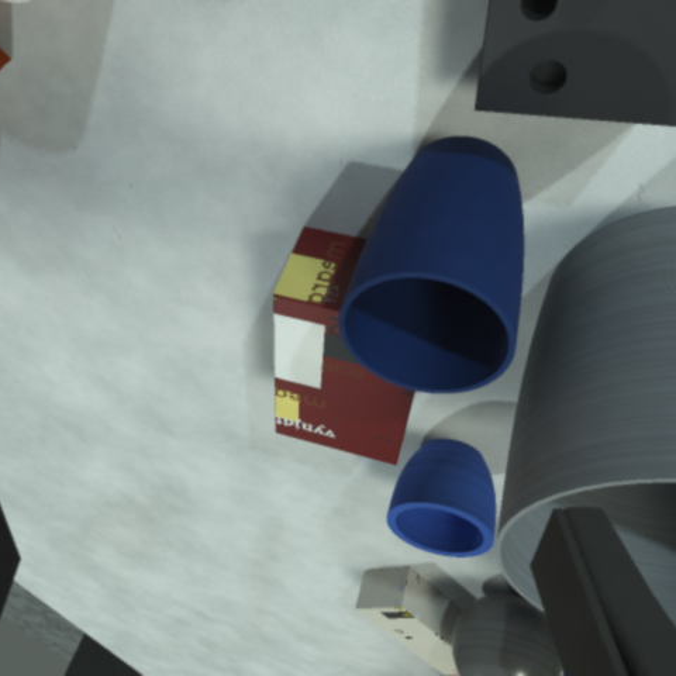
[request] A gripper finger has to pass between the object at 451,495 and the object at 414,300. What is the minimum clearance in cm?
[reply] 12
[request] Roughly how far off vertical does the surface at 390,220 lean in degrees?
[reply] 3
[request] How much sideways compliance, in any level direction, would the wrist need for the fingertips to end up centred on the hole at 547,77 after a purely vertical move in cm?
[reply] 4
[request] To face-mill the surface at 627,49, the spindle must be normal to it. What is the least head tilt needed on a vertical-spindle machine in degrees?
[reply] 0
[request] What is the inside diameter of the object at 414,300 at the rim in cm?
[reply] 4
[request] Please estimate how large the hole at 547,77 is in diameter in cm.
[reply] 1
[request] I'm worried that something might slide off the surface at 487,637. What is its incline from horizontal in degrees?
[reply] 79
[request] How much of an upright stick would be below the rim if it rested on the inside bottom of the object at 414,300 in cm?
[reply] 7
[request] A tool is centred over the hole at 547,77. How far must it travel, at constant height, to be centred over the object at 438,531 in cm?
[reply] 22
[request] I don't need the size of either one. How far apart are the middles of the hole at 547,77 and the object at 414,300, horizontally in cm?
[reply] 6
